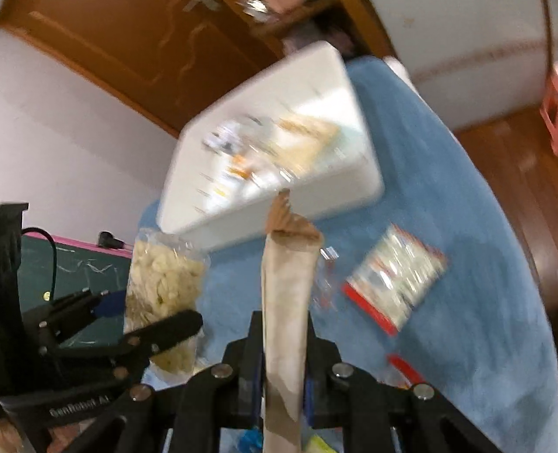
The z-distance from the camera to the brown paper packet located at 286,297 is 8.4 cm.
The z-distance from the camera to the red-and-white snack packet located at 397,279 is 21.5 cm.
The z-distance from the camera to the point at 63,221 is 83.3 cm.
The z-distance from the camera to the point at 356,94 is 35.7 cm.
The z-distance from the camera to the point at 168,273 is 14.9 cm.
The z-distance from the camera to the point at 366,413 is 5.4 cm.
